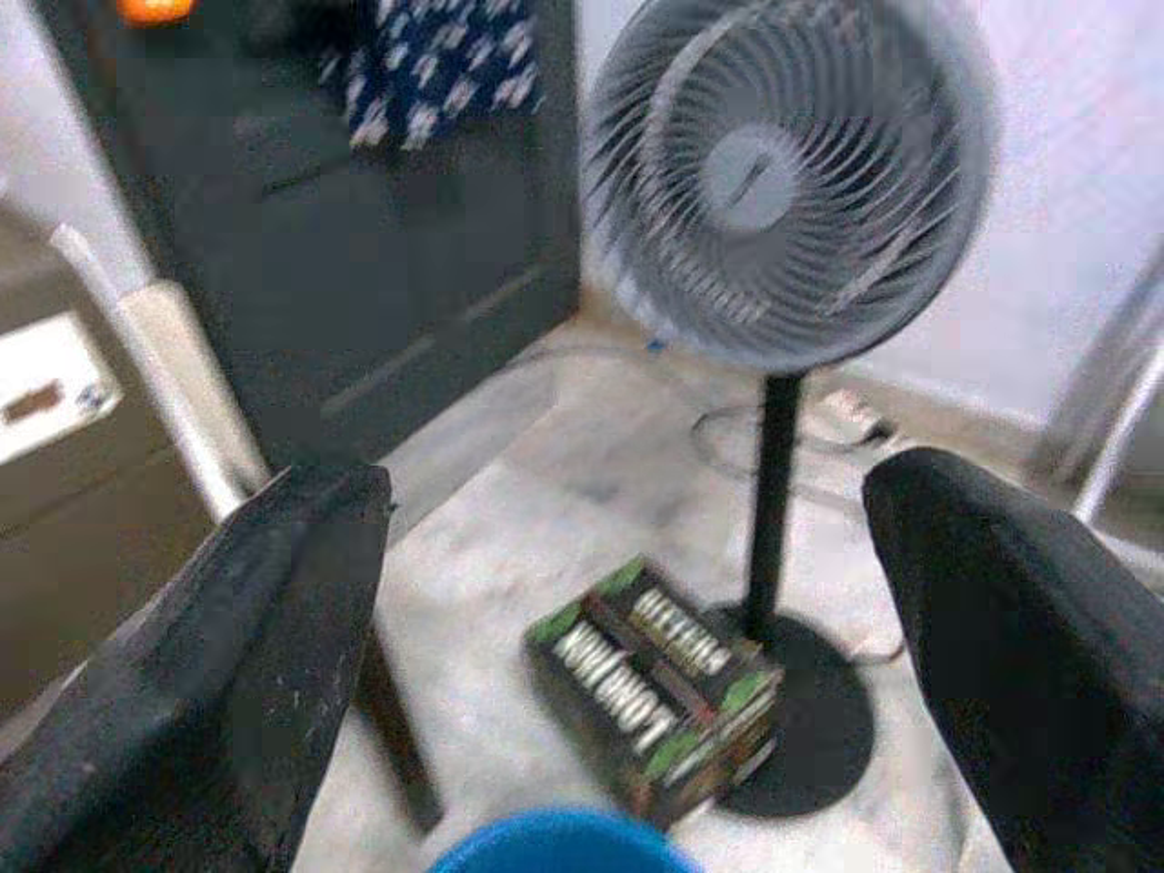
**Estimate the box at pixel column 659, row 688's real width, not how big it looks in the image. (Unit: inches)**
7.2 in

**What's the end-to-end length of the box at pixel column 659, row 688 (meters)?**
0.259 m

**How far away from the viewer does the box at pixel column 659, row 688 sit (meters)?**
0.756 m

